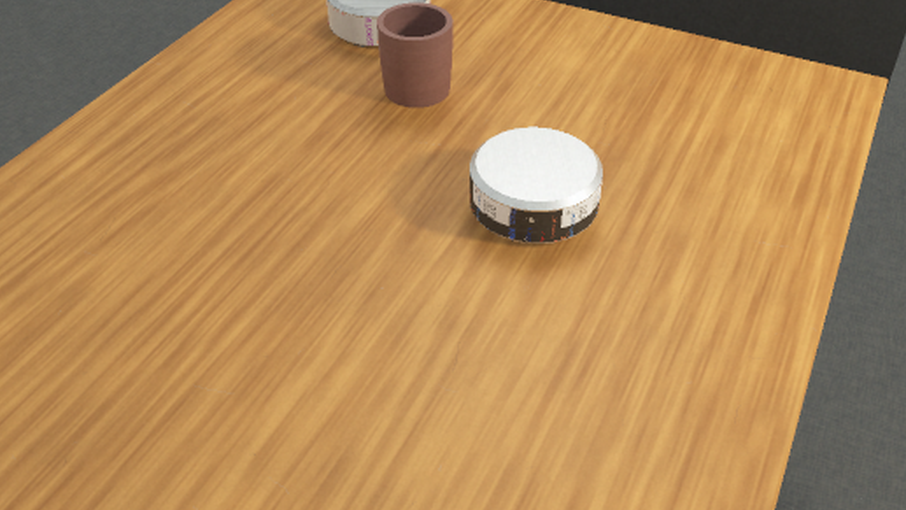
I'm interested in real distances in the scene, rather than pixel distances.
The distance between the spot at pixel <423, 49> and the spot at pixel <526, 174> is 141mm.
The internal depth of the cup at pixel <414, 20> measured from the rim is 56mm.
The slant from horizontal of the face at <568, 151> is 0°.
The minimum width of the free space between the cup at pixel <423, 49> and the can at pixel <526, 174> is 90mm.
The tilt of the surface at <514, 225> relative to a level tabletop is 90°.
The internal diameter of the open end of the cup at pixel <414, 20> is 46mm.
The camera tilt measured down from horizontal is 43°.
